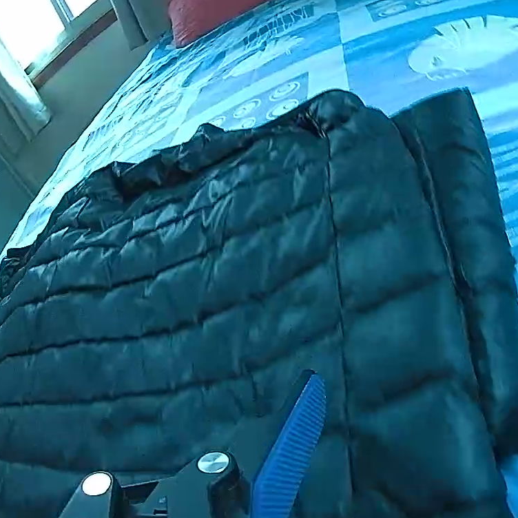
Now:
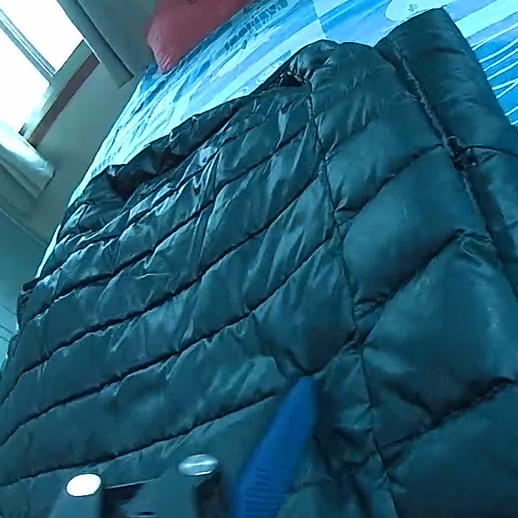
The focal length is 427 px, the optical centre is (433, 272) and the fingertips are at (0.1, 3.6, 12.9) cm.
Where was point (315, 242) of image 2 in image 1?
[319, 328]
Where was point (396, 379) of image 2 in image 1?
[378, 477]
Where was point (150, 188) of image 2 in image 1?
[155, 201]
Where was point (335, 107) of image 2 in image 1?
[353, 190]
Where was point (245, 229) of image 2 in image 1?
[251, 290]
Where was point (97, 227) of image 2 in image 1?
[97, 228]
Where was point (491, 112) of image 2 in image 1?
[495, 235]
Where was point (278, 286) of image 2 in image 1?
[278, 359]
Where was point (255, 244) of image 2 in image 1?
[259, 308]
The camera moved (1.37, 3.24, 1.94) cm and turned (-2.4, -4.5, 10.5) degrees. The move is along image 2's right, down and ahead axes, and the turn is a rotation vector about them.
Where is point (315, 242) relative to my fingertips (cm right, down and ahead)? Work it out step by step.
Match in image 1: (319, 328)
Lens distortion: small
Corrected for the turn = (319, 328) rotated by (2.4, 4.5, -10.5) degrees = (365, 326)
Disparity in y = 326 − 242 = 84 px
Pixels from centre = 326 − 272 = 54 px
Depth = (focal length × move down − pixels from centre × move ahead) ÷ disparity = (427 × 3.24 − 54 × 1.94) ÷ 84 = (1383.48 − 104.76) ÷ 84 = 1278.72 ÷ 84 = 15.2 cm
Right of the camera = (x − centre x) × depth ÷ focal length = (315 − 433) × 15.2 ÷ 427 = -4.2 cm
Down from the camera = (y − centre y) × depth ÷ focal length = (242 − 272) × 15.2 ÷ 427 = -1.1 cm
From the fingertips = (right, down, depth) − fingertips = (-4.2, -1.1, 15.2) − (0.1, 3.6, 12.9) = (-4.3, -4.7, 2.3) cm
Is that point where the fingertips would close? no
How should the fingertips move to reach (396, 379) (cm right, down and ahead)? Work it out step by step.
Match in image 1: (378, 477)
Lens distortion: too large to triangulate
Depth ≈ 10.4 cm
Right of the camera = (x − centre x) × depth ÷ focal length = (396 − 433) × 10.4 ÷ 427 = -0.9 cm
Down from the camera = (y − centre y) × depth ÷ focal length = (379 − 272) × 10.4 ÷ 427 = 2.6 cm
From the fingertips = (right, down, depth) − fingertips = (-0.9, 2.6, 10.4) − (0.1, 3.6, 12.9) = (-1.0, -1.0, -2.5) cm
Is that point where the fingertips would close? maybe
